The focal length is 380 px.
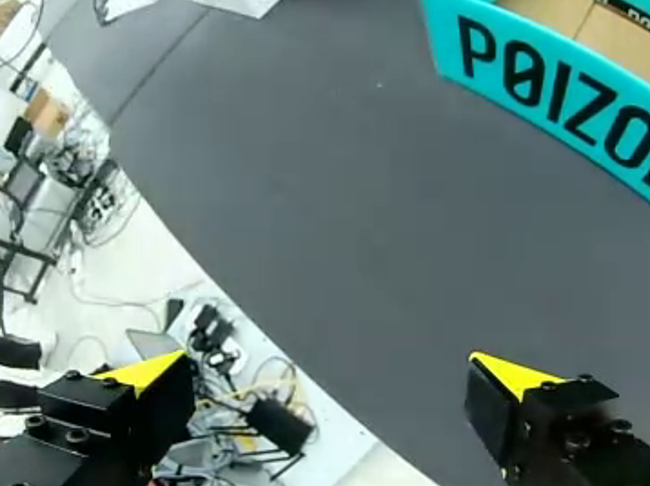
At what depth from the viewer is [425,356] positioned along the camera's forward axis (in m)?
0.39

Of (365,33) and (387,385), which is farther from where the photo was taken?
(365,33)

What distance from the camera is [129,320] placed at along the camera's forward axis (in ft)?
5.12

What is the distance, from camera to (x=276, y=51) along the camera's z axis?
59.7cm

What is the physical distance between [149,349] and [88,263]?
3.180ft

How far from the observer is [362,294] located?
1.417 ft

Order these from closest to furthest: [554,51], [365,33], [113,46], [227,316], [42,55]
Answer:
[554,51], [365,33], [113,46], [227,316], [42,55]

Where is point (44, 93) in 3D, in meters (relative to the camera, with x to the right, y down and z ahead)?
(-2.148, -1.106, 2.191)

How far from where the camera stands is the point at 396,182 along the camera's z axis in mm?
453

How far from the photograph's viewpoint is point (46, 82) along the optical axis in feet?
9.77

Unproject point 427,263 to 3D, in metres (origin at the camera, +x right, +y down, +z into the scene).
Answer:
(0.113, 0.023, 0.414)

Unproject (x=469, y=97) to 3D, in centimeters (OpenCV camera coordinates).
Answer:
(18.7, -18.8, 44.8)

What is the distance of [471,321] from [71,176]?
226.6cm

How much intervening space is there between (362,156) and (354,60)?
0.17 m

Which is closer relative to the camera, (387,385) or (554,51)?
(554,51)

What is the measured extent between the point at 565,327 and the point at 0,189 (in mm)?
2401

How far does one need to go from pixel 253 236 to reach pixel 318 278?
0.370ft

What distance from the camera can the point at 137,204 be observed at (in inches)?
68.33

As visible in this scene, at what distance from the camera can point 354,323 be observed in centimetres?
42.7

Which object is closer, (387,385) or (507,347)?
(507,347)

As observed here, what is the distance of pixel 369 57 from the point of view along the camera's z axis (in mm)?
522

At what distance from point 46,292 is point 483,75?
2.46 meters

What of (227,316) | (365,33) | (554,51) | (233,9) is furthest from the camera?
(227,316)
